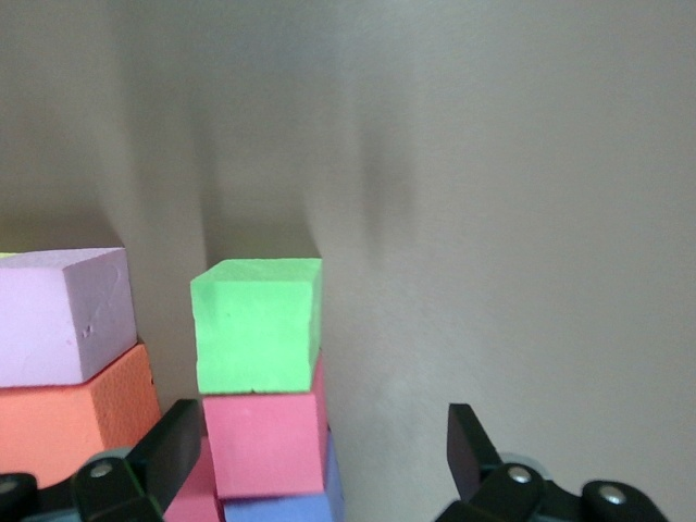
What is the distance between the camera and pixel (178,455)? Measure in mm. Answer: In camera coordinates, pixel (178,455) has a depth of 132mm.
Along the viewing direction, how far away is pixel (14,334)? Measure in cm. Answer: Pixel (14,334) appears at a camera distance of 21.1cm.
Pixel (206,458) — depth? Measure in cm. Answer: The distance from the camera to pixel (206,458) is 25.2cm.
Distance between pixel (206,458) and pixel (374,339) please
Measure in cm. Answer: Taking depth into account, pixel (206,458) and pixel (374,339) are 12.5cm apart.
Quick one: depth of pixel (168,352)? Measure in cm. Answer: From where the picture was taken, pixel (168,352) is about 27.5cm away.
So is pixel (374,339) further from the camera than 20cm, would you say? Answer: yes
